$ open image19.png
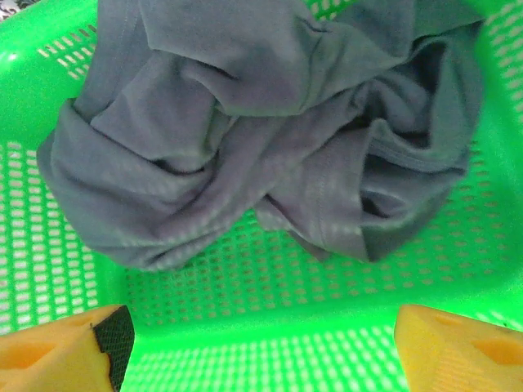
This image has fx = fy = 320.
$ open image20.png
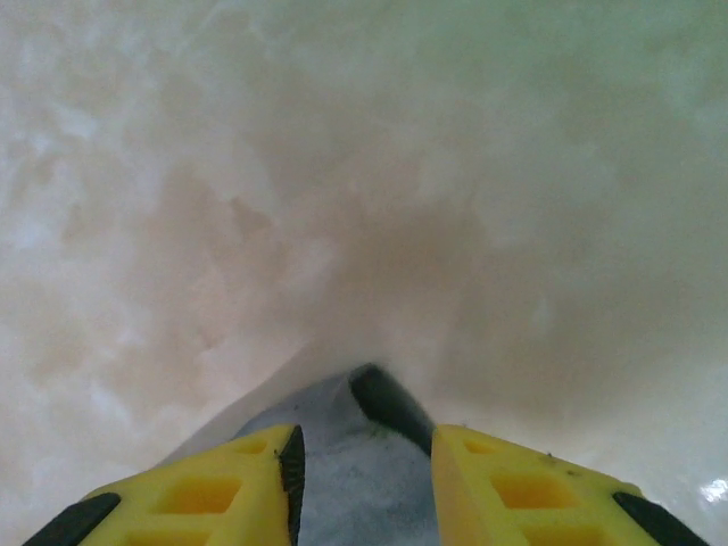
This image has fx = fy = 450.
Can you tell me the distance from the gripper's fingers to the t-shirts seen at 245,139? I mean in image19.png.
It measures 125 millimetres.
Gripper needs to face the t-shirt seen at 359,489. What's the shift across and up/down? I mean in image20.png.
About 2 millimetres to the left and 24 millimetres down.
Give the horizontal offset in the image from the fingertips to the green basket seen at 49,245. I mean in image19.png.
Looks like 157 millimetres to the left.
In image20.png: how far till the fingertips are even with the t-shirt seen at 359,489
8 millimetres more.
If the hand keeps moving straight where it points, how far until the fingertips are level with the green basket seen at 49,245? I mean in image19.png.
About 129 millimetres.
